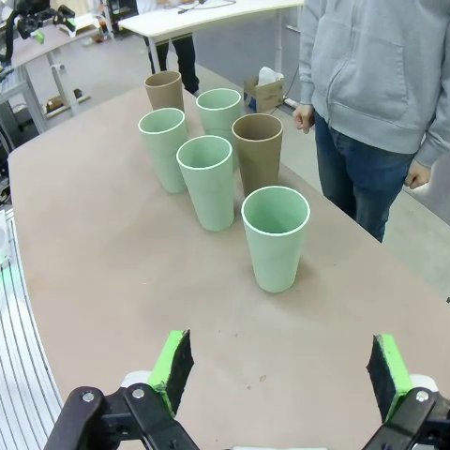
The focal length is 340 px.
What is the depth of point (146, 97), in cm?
97.5
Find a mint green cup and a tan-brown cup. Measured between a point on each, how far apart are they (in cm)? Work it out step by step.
Mint green cup: pixel (276, 213), depth ≈ 48.6 cm
Tan-brown cup: pixel (255, 145), depth ≈ 53.4 cm
Gap across the image ≈ 11.8 cm
Depth gap = 53.4 − 48.6 = 4.8 cm
Total distance = √(gap across the image² + depth gap²) = √(11.8² + 4.8²) = 12.7 cm
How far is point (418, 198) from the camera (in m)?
1.95
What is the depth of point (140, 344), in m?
0.49
